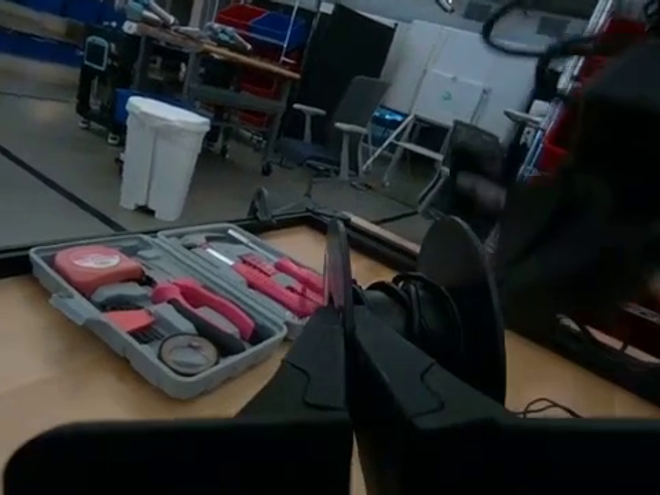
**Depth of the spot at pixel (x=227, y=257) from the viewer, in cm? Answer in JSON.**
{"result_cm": 47.9}

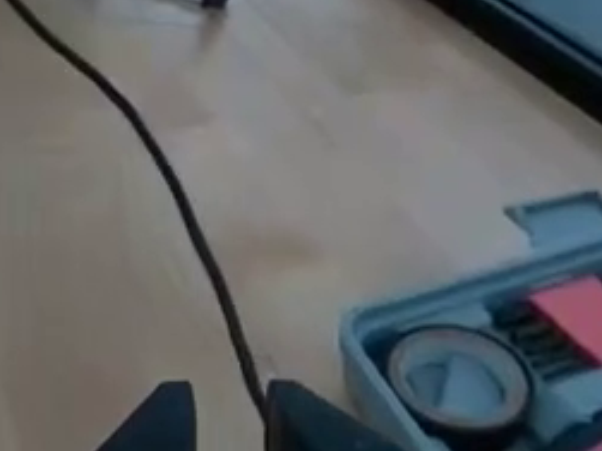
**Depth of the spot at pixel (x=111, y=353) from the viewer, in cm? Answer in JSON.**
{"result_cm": 25.2}

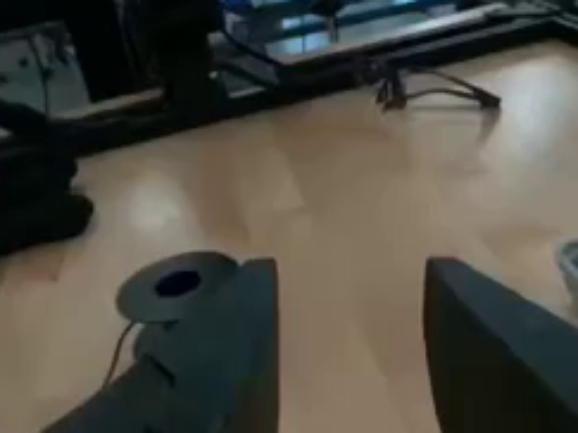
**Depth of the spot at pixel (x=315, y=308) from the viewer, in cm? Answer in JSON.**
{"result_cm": 43.1}

